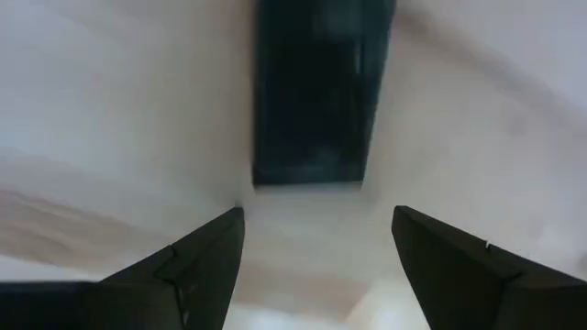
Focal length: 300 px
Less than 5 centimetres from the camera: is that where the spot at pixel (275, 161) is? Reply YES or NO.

NO

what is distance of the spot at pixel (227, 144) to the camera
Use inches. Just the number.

3.8

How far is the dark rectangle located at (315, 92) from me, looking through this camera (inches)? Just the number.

3.5

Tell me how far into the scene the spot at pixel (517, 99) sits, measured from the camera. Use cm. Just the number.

10.5

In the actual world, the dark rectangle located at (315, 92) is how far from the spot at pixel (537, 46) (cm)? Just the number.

7.6

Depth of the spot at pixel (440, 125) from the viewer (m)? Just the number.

0.105

